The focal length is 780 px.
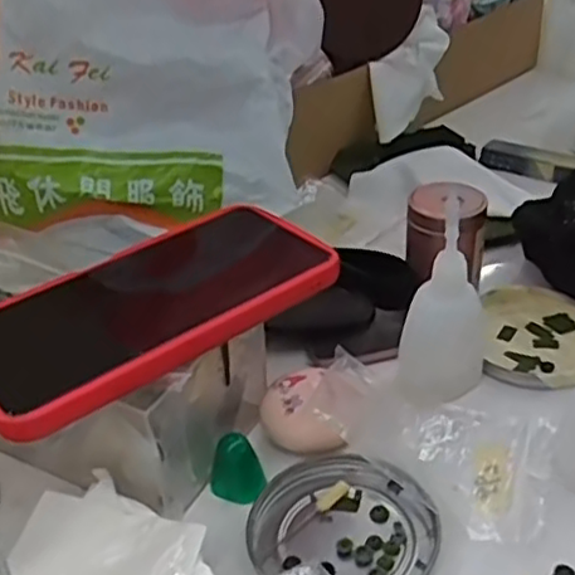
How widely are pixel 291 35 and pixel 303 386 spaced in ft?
0.83

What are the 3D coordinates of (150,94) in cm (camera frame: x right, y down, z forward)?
(-8.3, -11.7, 48.0)

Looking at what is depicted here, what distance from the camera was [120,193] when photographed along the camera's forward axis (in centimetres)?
47.9

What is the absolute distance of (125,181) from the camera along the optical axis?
480 mm

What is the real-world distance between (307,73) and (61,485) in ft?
1.12

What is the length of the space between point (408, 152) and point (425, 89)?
0.183 ft

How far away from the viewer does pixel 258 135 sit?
19.40 inches

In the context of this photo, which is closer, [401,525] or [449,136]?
[401,525]

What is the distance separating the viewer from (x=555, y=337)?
1.428 ft

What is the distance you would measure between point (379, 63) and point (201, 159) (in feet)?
0.61

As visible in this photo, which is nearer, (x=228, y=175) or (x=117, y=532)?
(x=117, y=532)

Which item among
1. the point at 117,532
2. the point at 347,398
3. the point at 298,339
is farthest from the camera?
the point at 298,339

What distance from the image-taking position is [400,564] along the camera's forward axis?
0.32 m

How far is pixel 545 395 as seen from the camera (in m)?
0.39

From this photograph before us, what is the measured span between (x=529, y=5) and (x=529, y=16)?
11 mm

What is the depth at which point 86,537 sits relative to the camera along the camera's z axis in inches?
12.88

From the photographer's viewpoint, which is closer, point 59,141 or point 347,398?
point 347,398

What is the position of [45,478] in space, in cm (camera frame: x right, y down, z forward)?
(-11.4, 9.0, 37.3)

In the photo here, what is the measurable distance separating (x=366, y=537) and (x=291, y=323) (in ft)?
0.45

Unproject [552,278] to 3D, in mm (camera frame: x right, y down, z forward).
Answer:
(155, -5, 454)

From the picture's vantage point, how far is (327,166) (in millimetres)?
611

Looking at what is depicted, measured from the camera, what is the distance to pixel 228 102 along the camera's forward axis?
1.588 ft

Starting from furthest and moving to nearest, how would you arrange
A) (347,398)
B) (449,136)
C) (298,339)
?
(449,136), (298,339), (347,398)
